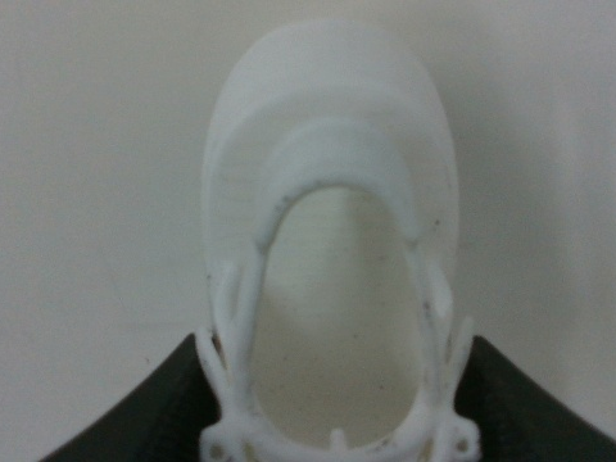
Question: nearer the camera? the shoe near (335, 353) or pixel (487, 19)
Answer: Pixel (487, 19).

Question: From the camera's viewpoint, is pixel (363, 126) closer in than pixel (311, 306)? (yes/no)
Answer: Yes.

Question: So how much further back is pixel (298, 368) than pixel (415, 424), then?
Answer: Around 5.3 cm.

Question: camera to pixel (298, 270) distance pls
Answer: Around 15.0 cm.

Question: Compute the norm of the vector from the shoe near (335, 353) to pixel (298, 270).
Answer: Around 2.6 cm.

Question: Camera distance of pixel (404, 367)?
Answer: Around 15.8 cm.

